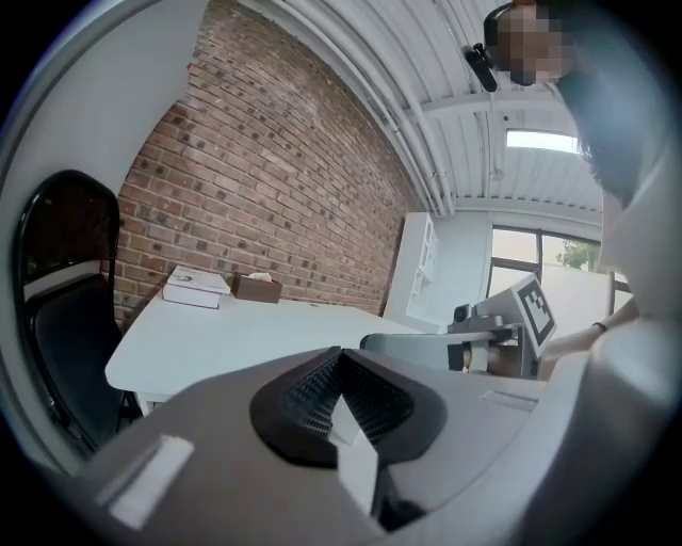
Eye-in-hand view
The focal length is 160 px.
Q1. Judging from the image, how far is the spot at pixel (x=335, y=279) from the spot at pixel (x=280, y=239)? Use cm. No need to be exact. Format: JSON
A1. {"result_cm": 52}

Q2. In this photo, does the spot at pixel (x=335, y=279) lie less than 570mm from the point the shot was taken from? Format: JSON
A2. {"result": false}

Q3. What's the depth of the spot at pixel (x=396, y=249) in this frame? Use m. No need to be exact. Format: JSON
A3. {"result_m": 1.88}

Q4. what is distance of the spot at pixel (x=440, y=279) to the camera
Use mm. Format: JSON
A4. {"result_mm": 2523}

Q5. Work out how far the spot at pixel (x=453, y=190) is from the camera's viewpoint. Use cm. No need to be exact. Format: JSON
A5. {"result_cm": 244}

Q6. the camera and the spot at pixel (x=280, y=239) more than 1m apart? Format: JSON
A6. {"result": false}

